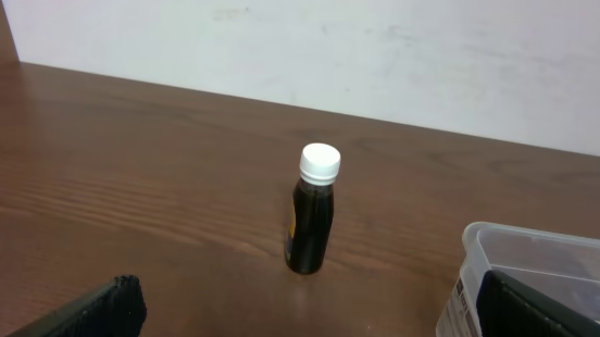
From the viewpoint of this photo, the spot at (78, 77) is 24.0 inches away.
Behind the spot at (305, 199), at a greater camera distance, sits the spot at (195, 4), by 11.0 inches.
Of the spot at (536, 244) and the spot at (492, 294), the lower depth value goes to the spot at (492, 294).
